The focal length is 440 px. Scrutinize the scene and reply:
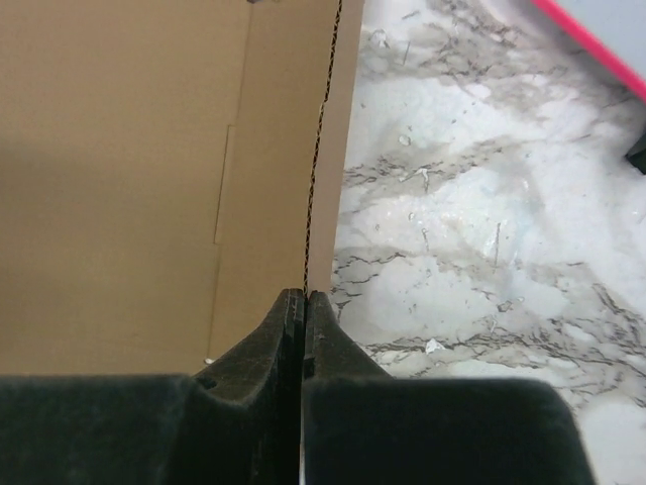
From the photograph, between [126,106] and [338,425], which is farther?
[126,106]

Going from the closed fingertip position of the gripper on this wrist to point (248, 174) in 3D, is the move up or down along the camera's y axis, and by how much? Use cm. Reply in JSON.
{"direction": "up", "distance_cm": 5.4}

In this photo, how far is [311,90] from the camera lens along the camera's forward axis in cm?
22.0

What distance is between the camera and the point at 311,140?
0.22m

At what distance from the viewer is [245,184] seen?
222 mm

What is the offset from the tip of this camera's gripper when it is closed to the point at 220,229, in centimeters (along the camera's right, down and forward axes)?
(-4.7, -2.6, 7.4)

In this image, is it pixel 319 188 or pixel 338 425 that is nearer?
pixel 338 425

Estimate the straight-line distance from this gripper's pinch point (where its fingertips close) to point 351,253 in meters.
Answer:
0.08

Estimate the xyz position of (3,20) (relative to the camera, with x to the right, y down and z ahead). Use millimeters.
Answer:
(-159, -110, 216)

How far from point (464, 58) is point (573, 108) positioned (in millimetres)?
64

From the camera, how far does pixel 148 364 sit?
226 mm

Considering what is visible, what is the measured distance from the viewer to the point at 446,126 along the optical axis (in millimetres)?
228

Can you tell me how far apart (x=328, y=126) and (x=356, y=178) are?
3.0 cm

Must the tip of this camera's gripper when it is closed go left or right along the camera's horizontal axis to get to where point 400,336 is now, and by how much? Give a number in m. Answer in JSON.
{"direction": "right", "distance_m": 0.046}

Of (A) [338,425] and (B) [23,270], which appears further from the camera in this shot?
(B) [23,270]

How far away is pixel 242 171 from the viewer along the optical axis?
22.1 centimetres

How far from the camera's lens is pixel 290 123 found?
0.725ft

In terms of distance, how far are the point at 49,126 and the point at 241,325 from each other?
5.47 inches

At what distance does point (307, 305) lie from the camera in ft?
0.41

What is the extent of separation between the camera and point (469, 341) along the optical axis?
0.764 ft

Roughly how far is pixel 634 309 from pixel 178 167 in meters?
0.25

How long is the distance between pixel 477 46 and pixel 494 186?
2.87 inches

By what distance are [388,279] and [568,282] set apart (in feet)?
0.32

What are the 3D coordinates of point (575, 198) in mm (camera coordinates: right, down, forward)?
(134, -23, 232)

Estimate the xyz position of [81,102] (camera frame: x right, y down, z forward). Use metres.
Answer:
(-0.121, -0.070, 0.218)
